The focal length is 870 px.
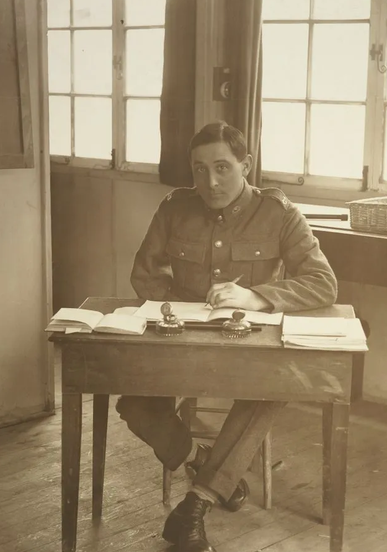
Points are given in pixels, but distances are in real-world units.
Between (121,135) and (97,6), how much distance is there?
2.54 feet

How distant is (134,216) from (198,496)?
8.77 feet

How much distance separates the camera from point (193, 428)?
386 cm

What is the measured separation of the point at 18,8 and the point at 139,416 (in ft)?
6.24

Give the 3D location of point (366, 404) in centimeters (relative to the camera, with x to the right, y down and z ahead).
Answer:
(86, 64, 432)

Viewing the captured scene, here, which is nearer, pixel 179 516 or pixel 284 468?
pixel 179 516

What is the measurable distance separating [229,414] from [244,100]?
78.0 inches

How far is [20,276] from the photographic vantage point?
13.0ft

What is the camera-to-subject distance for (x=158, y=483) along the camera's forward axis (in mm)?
3380

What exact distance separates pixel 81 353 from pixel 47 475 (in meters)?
1.19

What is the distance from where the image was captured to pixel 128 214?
5.20 meters

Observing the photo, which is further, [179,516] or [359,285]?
[359,285]

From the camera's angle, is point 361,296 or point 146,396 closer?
point 146,396

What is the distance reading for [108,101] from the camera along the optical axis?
5254mm

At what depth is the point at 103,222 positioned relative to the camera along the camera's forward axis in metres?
5.34

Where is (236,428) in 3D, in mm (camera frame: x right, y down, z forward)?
(131, 465, 2649)

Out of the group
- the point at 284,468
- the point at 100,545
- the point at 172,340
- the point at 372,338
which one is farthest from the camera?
the point at 372,338

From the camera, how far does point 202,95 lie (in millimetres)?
4499

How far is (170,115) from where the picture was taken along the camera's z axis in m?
4.63

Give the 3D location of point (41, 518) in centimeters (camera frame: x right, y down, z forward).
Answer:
(-54, 86, 306)

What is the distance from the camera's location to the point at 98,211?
17.6 feet

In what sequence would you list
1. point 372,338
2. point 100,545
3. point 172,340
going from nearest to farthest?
1. point 172,340
2. point 100,545
3. point 372,338

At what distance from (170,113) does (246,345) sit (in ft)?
8.20
